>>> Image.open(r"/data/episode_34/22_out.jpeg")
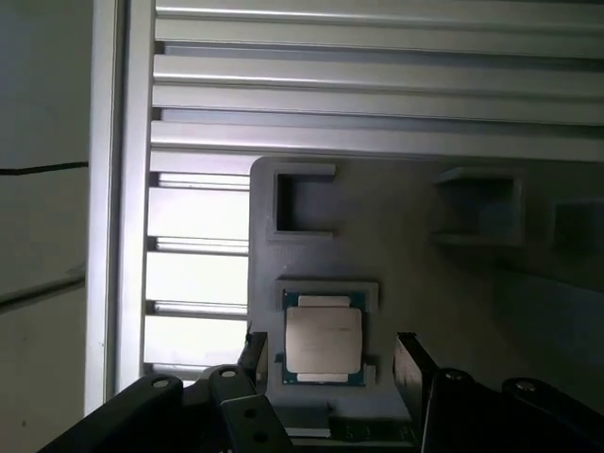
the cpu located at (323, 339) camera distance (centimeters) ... 20.7
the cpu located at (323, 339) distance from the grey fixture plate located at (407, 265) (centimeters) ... 6.5
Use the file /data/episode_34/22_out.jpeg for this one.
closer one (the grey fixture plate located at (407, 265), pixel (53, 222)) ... grey fixture plate located at (407, 265)
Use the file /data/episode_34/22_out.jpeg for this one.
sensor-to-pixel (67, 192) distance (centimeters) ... 105.8
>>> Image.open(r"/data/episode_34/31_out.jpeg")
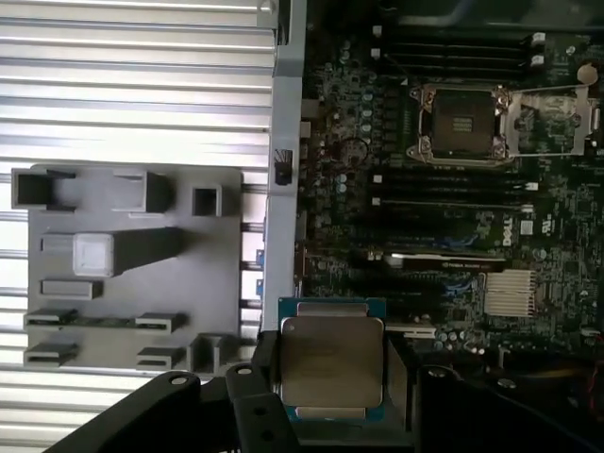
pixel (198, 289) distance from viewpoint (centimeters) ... 37.9
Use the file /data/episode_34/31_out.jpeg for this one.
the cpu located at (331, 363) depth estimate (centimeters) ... 15.6
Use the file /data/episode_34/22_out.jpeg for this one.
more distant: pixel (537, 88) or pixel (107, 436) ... pixel (537, 88)
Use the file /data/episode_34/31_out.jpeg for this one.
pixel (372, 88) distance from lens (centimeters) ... 35.3
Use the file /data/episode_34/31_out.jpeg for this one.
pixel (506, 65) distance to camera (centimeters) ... 34.9
